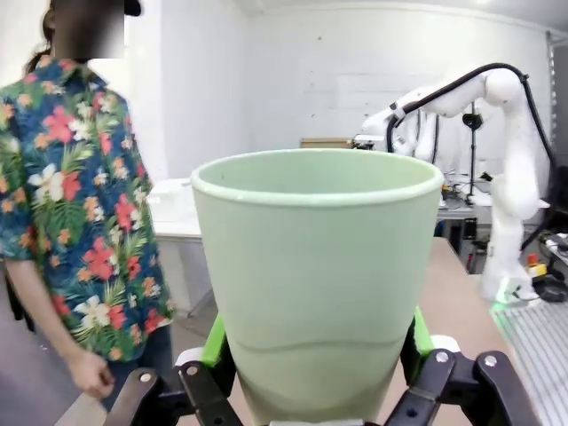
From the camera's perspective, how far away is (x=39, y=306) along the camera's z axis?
49.0 centimetres

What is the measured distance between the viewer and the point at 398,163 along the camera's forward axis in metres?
0.11

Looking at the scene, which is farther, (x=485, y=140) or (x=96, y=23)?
(x=485, y=140)

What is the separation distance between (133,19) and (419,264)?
2333 mm

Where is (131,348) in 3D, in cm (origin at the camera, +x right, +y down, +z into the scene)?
(-34.1, 28.7, 61.8)

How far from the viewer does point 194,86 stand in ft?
7.37

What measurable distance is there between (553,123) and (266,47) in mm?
3702

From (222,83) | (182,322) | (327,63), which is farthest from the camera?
(327,63)

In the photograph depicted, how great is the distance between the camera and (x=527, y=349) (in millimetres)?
641

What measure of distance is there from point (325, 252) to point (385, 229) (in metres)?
0.01

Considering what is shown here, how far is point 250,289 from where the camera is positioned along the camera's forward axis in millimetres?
79

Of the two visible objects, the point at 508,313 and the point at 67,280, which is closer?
the point at 67,280

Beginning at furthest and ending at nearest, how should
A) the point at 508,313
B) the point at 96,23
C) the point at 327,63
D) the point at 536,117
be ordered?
the point at 327,63, the point at 508,313, the point at 536,117, the point at 96,23

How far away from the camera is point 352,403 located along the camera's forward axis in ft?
0.32

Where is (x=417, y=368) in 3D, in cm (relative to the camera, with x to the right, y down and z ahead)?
(4.5, 5.2, 9.6)

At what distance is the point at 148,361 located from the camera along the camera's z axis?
769 mm

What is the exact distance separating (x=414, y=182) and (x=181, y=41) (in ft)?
7.80

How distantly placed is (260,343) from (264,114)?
147.87 inches

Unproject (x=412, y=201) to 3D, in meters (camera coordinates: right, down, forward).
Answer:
(0.028, -0.004, 0.068)

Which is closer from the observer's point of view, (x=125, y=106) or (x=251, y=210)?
(x=251, y=210)

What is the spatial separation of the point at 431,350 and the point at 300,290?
57mm

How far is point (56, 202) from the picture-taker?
0.49 meters

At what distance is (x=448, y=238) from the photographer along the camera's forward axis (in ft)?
8.50
